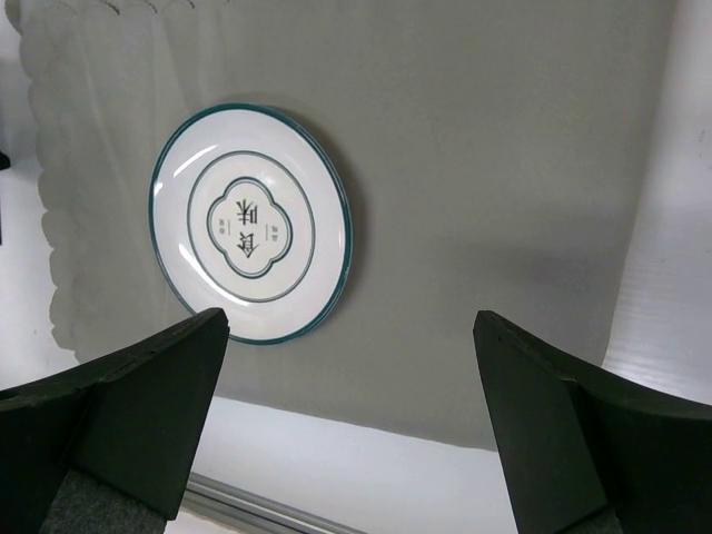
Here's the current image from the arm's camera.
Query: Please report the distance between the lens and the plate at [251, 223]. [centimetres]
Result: 33.8 cm
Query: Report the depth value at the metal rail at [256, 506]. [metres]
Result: 0.417 m
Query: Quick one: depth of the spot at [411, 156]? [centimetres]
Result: 28.5 cm
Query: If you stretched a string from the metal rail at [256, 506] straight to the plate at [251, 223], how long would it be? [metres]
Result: 0.278 m
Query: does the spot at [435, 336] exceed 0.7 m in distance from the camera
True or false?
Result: false
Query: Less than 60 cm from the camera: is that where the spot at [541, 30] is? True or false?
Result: true
